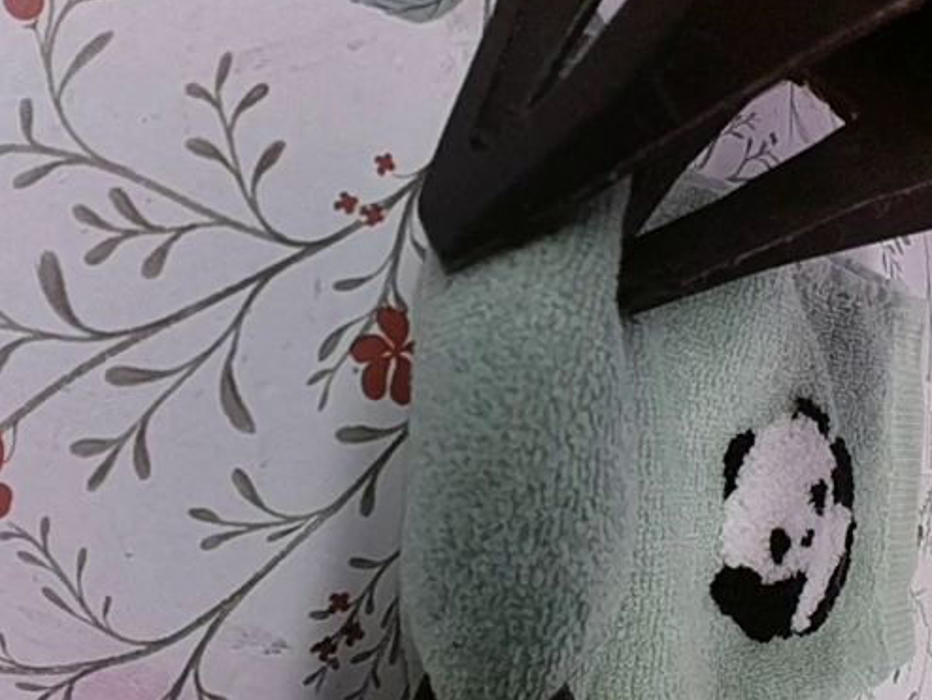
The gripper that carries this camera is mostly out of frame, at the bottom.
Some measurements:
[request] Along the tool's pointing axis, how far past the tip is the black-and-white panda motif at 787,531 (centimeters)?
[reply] 5.3 centimeters
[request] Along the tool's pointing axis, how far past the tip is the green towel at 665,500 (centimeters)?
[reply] 4.1 centimeters
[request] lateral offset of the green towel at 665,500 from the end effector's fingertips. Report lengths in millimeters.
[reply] 36 millimeters right
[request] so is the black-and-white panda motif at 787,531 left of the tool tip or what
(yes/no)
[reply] no
